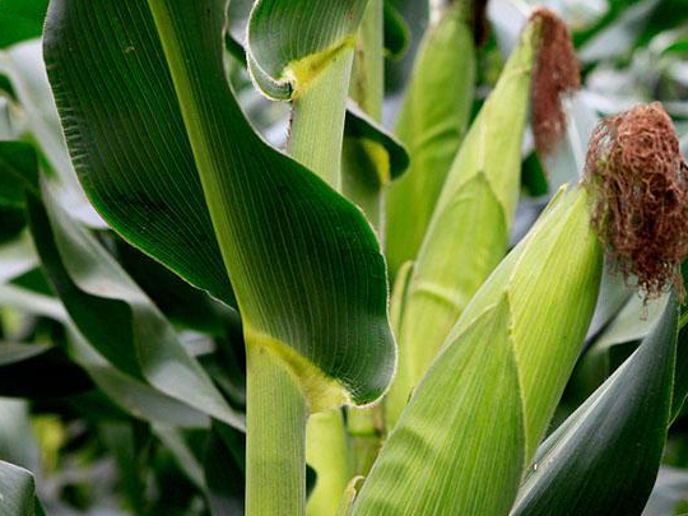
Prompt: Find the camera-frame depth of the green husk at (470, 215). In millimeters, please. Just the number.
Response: 834

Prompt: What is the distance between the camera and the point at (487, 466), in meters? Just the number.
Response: 0.655

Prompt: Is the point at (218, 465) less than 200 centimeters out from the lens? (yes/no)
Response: yes

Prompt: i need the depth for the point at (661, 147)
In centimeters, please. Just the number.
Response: 69.0

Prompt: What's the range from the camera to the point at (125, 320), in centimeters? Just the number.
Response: 86.4

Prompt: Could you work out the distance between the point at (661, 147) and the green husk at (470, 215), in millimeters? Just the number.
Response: 168

